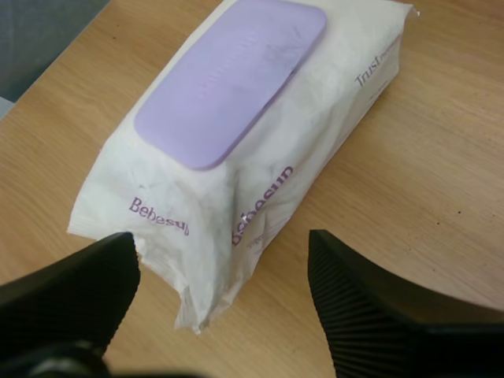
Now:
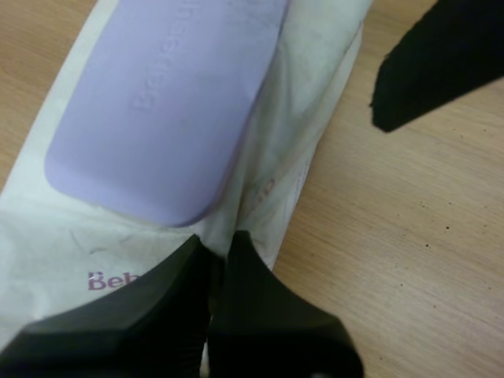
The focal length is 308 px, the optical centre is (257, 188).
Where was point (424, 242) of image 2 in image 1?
[436, 221]
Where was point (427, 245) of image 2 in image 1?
[438, 223]
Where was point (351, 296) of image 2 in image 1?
[366, 250]
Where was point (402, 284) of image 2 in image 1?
[410, 249]
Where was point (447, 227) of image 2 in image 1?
[459, 212]
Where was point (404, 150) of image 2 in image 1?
[434, 145]
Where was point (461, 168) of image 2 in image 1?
[482, 166]
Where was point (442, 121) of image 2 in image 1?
[475, 125]
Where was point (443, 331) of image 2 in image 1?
[437, 289]
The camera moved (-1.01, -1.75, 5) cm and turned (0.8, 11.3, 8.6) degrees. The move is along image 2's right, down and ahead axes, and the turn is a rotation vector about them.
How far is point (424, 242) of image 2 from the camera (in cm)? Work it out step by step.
Same point in image 1: (436, 221)
Lens distortion: small
Corrected for the turn = (436, 221) rotated by (-0.8, -11.3, -8.6) degrees = (365, 202)
Disparity in x = 365 − 424 = -59 px
Pixels from centre = 365 − 257 = 108 px
Depth = (focal length × move right − pixels from centre × move ahead) / disparity = (308 × (-1.01) − 108 × 5) / (-59) = (-311.08 − 540) / (-59) = -851.08 / (-59) = 14.4 cm
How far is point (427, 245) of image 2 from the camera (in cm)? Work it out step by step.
Same point in image 1: (438, 223)
Lens distortion: small
Corrected for the turn = (438, 223) rotated by (-0.8, -11.3, -8.6) degrees = (367, 203)
Disparity in x = 367 − 427 = -60 px
Pixels from centre = 367 − 257 = 110 px
Depth = (focal length × move right − pixels from centre × move ahead) / disparity = (308 × (-1.01) − 110 × 5) / (-60) = (-311.08 − 550) / (-60) = -861.08 / (-60) = 14.4 cm
